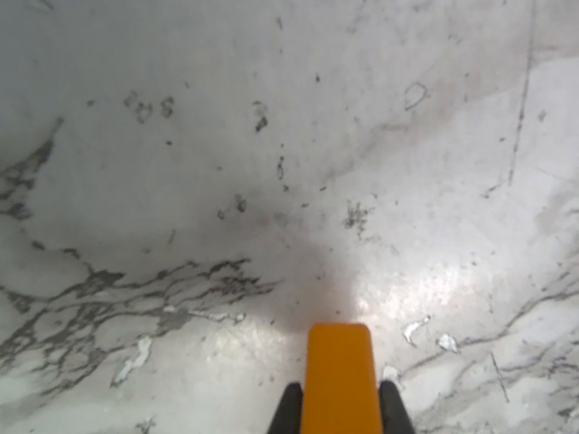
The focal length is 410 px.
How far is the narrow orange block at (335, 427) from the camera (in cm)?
7.6
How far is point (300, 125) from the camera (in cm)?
9.4
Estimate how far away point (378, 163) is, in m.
0.10
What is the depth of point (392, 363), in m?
0.12
